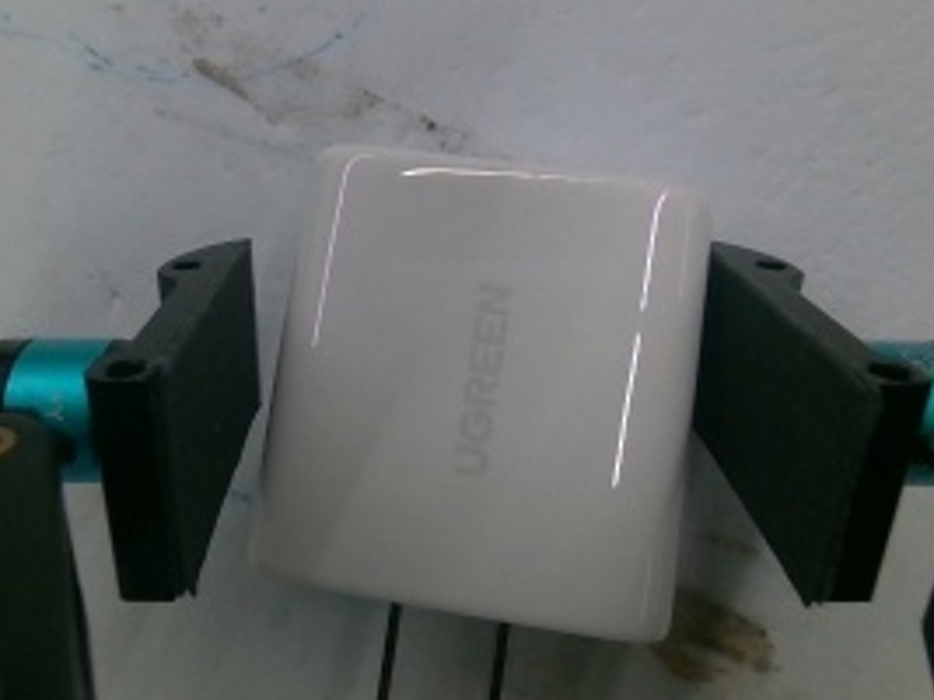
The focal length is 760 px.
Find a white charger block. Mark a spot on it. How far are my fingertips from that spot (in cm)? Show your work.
Where the fingertips would meet: pixel (467, 337), depth ≈ 11.4 cm
White charger block: pixel (487, 386), depth ≈ 8.0 cm
Forward = object depth - fingertip depth = 8.0 - 11.4 = -3.4 cm
Right of the fingertips ≈ -0.1 cm
Down from the fingertips ≈ 0.3 cm
Straight-line distance = √(forward² + right² + down²) = √((-3.4)² + (-0.1)² + 0.3²) = 3.4 cm
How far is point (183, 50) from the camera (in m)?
0.120
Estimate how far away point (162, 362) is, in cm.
6.9
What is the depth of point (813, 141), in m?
0.110
